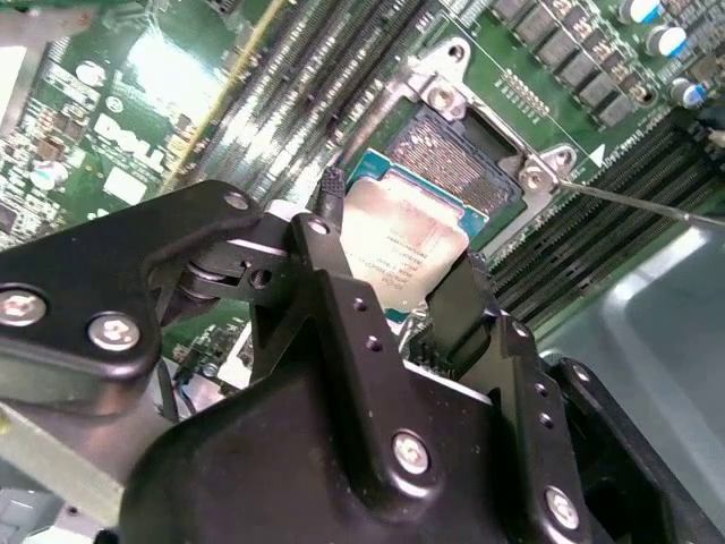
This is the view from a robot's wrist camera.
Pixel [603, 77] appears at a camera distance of 14.4 centimeters.
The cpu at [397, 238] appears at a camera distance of 14.3 centimeters.
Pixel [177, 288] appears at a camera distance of 9.7 centimeters.
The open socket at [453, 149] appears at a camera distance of 16.2 centimeters.
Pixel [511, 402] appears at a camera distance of 8.7 centimeters.
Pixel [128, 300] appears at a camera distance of 6.7 centimeters.
